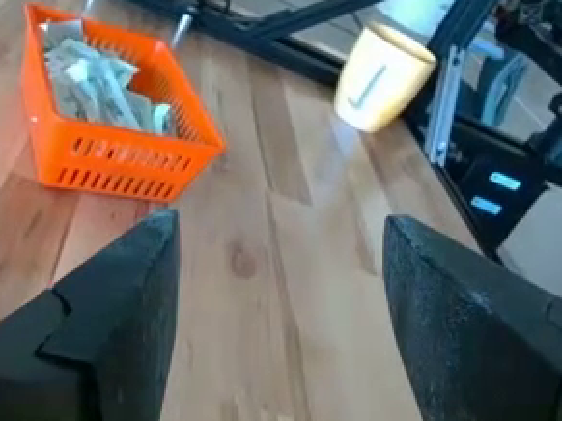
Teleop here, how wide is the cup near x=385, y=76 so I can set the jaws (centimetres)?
8.2 centimetres
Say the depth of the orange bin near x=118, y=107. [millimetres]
398 millimetres
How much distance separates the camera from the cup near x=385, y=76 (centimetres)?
67.0 centimetres
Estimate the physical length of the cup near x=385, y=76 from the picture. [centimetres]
12.6 centimetres
